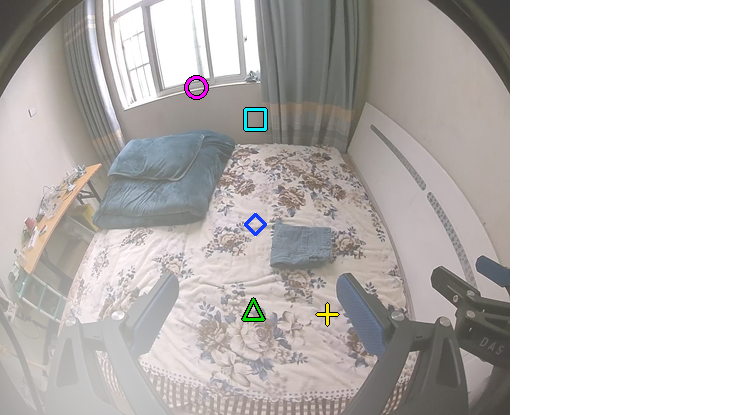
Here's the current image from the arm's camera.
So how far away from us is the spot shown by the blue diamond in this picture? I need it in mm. 991 mm
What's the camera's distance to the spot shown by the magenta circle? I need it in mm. 1436 mm
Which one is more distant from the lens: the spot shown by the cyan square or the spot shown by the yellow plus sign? the spot shown by the cyan square
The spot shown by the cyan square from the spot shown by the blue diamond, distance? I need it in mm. 1066 mm
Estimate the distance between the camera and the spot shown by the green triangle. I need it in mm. 703 mm
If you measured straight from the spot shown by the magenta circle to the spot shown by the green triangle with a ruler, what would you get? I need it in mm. 1783 mm
